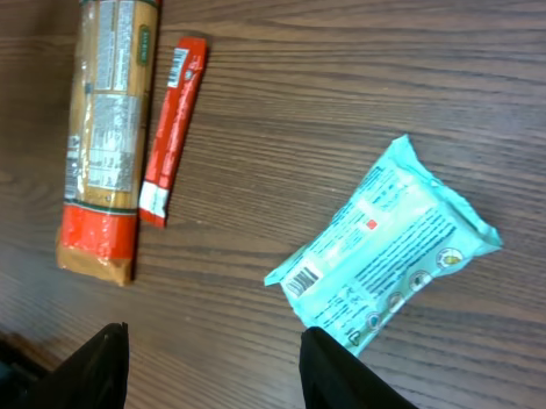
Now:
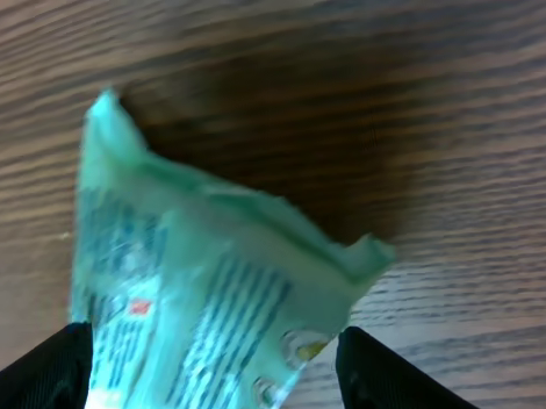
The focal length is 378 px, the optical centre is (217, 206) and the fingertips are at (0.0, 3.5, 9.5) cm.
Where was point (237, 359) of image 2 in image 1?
[407, 263]
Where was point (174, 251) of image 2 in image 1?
[403, 203]
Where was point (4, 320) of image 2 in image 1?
[268, 220]
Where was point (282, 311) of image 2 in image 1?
[446, 239]
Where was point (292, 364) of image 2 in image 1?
[440, 263]
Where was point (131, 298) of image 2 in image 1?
[371, 218]
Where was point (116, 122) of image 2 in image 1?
[405, 147]
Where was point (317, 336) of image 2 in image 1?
[458, 254]
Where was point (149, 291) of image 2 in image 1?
[381, 216]
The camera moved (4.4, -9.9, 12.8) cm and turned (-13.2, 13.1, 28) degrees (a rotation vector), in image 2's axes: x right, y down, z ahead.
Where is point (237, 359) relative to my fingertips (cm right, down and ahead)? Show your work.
Same point in image 1: (407, 263)
Lens distortion: small
With the camera's turn undone = (407, 263) rotated by (13.2, -13.1, -28) degrees = (297, 108)
Parallax in y = 108 - 359 = -251 px
Pixels from centre = 108 - 206 = -98 px
Depth = (focal length * move down - pixels from centre * move ahead) / parallax = (378 * (-9.9) - (-98) * 12.8) / (-251) = (-3742.2 - (-1254.4)) / (-251) = -2487.8 / (-251) = 9.9 cm
Right of the camera = (x - centre x) * depth / focal length = (237 - 217) * 9.9 / 378 = 0.5 cm
Down from the camera = (y - centre y) * depth / focal length = (359 - 206) * 9.9 / 378 = 4.0 cm
Offset = (right, down, depth) - fingertips = (0.5, 4.0, 9.9) - (0.0, 3.5, 9.5) = (0.5, 0.5, 0.4) cm
Would the fingertips close on that exact spot? yes
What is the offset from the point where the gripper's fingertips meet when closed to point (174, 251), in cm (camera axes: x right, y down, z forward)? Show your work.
Same point in image 1: (403, 203)
Lens distortion: small
With the camera's turn undone = (403, 203) rotated by (13.2, -13.1, -28) degrees = (272, 55)
Parallax in y = 55 - 251 = -196 px
Pixels from centre = 55 - 206 = -151 px
Depth = (focal length * move down - pixels from centre * move ahead) / parallax = (378 * (-9.9) - (-151) * 12.8) / (-196) = (-3742.2 - (-1932.8)) / (-196) = -1809.4 / (-196) = 9.2 cm
Right of the camera = (x - centre x) * depth / focal length = (174 - 217) * 9.2 / 378 = -1.0 cm
Down from the camera = (y - centre y) * depth / focal length = (251 - 206) * 9.2 / 378 = 1.1 cm
Offset = (right, down, depth) - fingertips = (-1.0, 1.1, 9.2) - (0.0, 3.5, 9.5) = (-1.0, -2.4, -0.3) cm
Would the fingertips close on that exact spot? no
